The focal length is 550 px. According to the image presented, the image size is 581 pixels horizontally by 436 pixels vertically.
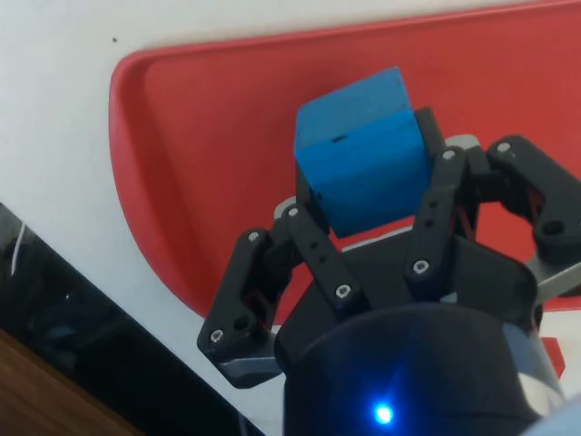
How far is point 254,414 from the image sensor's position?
24.35 inches

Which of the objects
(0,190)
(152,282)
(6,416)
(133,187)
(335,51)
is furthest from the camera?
(6,416)

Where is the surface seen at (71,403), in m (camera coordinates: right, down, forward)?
(-0.274, 0.218, 0.691)

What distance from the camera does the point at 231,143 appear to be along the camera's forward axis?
1.210 feet

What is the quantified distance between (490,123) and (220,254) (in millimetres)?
222

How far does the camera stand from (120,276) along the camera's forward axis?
1.544ft

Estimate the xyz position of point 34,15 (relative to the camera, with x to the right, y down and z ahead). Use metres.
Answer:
(-0.148, -0.122, 0.320)

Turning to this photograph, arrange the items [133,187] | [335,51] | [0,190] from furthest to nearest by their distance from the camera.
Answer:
[0,190], [133,187], [335,51]

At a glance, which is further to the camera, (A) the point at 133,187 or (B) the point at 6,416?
(B) the point at 6,416

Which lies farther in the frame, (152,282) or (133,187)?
(152,282)

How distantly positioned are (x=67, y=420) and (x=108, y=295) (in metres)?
0.321

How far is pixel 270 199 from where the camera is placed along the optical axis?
0.399m

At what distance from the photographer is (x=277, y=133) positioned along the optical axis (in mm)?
361

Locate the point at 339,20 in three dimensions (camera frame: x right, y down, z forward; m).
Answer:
(0.027, -0.116, 0.310)

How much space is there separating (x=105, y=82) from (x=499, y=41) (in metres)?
0.235

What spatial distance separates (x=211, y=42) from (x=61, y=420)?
587 millimetres

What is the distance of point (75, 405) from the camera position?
0.695 meters

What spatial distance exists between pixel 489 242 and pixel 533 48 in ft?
0.497

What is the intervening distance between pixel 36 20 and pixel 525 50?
27.9 cm

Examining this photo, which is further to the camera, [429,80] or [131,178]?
[131,178]

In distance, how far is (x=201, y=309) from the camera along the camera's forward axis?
45.6 cm

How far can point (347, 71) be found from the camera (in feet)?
1.076

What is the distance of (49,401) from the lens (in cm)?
68.7
